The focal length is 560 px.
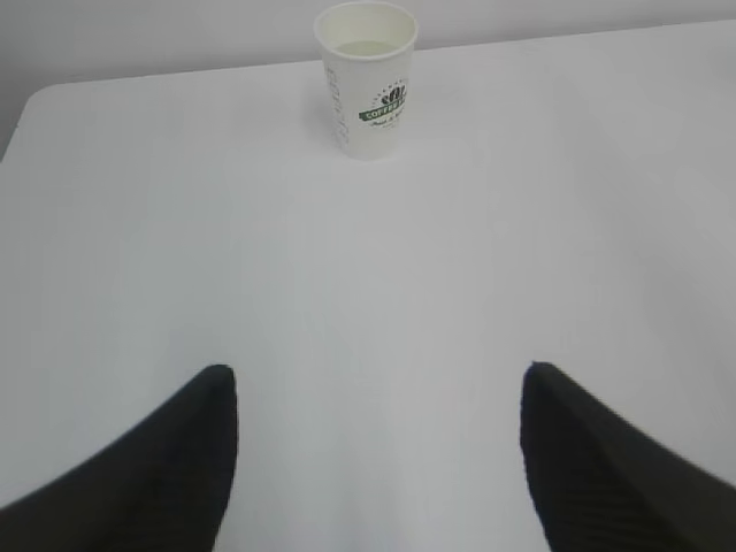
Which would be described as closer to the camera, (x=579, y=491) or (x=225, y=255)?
(x=579, y=491)

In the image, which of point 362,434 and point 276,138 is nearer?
point 362,434

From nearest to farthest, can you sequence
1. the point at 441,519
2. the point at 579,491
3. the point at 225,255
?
the point at 579,491 < the point at 441,519 < the point at 225,255

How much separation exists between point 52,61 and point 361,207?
1.310 feet

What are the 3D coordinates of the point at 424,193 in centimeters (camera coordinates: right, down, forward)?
(5.1, -5.7, 50.4)

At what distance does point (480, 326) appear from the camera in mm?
413

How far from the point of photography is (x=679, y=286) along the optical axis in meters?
0.431

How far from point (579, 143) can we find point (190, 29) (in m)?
0.421

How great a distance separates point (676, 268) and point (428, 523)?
27.5cm

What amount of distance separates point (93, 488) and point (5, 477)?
1.159ft

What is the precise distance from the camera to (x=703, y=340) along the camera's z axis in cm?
40.0

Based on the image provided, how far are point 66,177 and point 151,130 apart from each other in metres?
0.092

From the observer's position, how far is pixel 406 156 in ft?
1.756

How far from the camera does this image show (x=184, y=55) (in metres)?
0.637

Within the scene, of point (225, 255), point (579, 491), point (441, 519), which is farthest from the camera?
point (225, 255)

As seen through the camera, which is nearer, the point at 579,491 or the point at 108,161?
the point at 579,491

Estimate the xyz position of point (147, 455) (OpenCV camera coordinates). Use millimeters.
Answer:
(-31, 28, 81)

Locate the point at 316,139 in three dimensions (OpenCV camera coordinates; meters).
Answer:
(-0.050, -0.115, 0.554)

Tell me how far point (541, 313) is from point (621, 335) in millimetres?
56

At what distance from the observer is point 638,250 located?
45.5 cm

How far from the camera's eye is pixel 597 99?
581 millimetres

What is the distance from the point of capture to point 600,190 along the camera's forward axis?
1.636ft

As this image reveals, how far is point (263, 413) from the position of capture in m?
0.375
